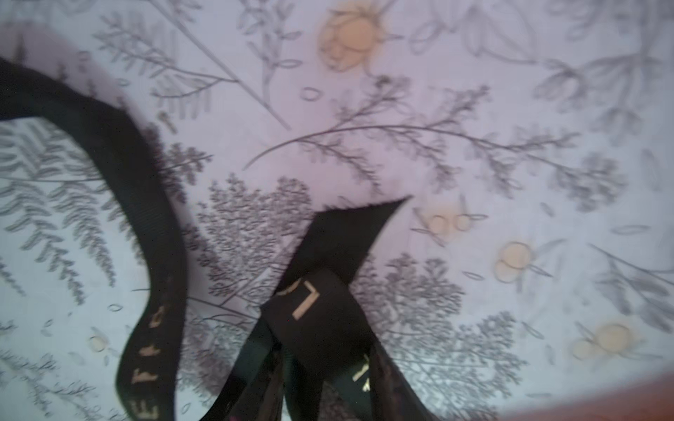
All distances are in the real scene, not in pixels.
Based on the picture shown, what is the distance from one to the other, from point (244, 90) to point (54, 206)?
0.291 feet

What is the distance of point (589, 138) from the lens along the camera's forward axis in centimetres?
7.5

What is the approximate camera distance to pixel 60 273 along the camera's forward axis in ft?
0.32

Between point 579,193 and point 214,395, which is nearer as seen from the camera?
point 579,193

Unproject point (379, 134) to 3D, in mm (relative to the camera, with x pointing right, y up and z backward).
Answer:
(17, 27, -80)

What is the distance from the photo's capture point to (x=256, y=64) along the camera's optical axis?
79mm

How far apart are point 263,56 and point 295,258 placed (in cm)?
6.6

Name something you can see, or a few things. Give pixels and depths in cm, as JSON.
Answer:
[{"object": "black ribbon", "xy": [146, 204], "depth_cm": 8.6}]

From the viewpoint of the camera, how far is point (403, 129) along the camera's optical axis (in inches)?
3.10

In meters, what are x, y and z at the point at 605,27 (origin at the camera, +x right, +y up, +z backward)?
(0.082, 0.053, -0.070)

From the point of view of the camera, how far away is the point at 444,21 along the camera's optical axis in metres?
0.07

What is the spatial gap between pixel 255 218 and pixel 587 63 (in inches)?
4.56

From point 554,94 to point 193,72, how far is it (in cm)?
11.7

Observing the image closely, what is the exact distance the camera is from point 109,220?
0.09 m

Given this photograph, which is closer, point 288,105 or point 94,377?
point 288,105

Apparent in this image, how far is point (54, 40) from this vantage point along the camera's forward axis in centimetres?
8.2

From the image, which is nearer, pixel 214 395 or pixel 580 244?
pixel 580 244

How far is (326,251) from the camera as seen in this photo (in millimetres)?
87
